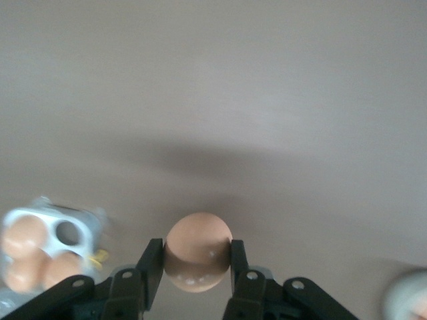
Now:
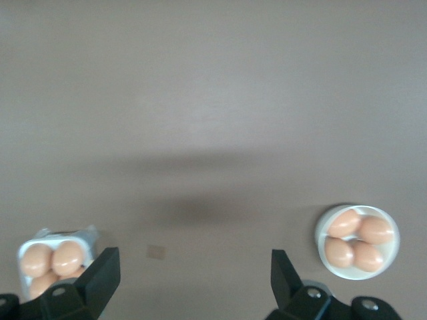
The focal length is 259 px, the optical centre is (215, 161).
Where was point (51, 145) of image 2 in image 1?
[76, 95]
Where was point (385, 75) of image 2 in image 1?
out of view
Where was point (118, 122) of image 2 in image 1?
[166, 86]
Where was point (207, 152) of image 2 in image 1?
[271, 153]
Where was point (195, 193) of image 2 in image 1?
[240, 203]
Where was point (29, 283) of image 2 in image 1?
[8, 264]
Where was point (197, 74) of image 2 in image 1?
[286, 46]
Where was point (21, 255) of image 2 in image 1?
[9, 224]
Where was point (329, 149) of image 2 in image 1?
out of view
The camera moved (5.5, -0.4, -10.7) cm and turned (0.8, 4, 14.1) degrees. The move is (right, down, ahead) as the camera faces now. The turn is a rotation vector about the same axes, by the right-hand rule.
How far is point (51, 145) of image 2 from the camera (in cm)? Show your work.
Match in image 1: (76, 95)
Lens distortion: small
Corrected for the turn = (76, 95) rotated by (-0.8, -4, -14.1) degrees = (40, 136)
Shift in x = 40 - 51 = -11 px
Pixels from centre = 40 - 215 = -175 px
Depth = (focal length × move right - pixels from centre × move ahead) / shift = (259 × 5.5 - (-175) × (-10.7)) / (-11) = (1424.5 - 1872.5) / (-11) = -448 / (-11) = 40.7 cm
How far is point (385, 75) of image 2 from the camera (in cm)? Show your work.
Match in image 1: out of view, so can't triangulate
Depth ≈ 41.4 cm
